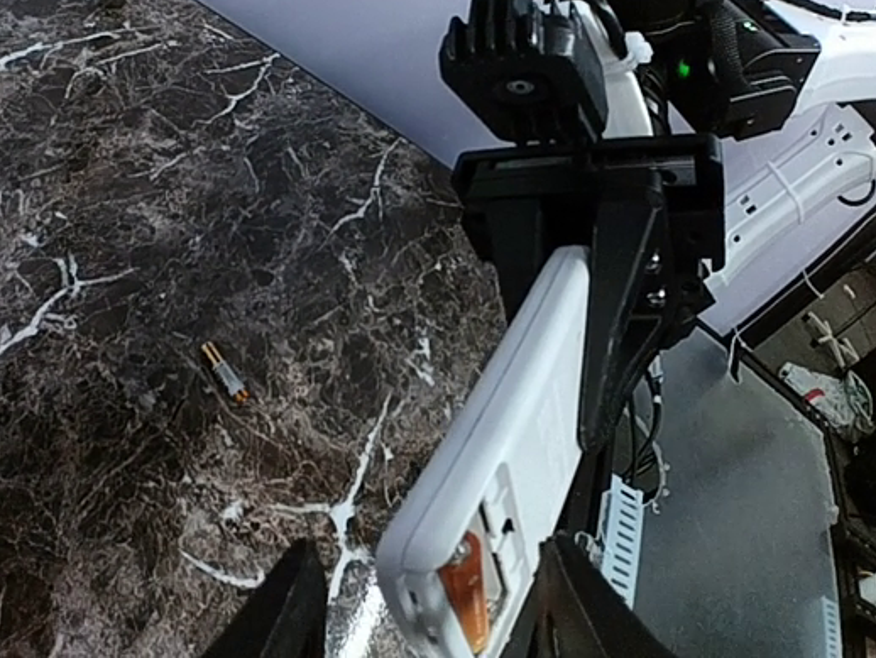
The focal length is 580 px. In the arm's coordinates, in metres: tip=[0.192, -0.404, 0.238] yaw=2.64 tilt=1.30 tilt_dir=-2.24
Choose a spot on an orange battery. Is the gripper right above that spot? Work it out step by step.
Orange battery: pixel (467, 603)
Spot straight below the gripper: (428, 564)
Error right in the image ≈ 0.017 m
Error up in the image ≈ -0.003 m
Image right, in the arm's axes = (cos(yaw), sin(yaw)) = (cos(2.64), sin(2.64)) = (-0.877, 0.481)
Image up, in the arm's axes = (-sin(yaw), cos(yaw)) = (-0.481, -0.877)
Move = error right × image right + error up × image up = 0.017 × (-0.877, 0.481) + (-0.003) × (-0.481, -0.877) = (-0.013, 0.011) m
New position = tip + move = (0.192, -0.404) + (-0.013, 0.011) = (0.179, -0.393) m
Distance to move = √((-0.013)² + 0.011²) = 0.017 m
Lined up (within 0.02 m)? 0.017 < 0.02, so yes
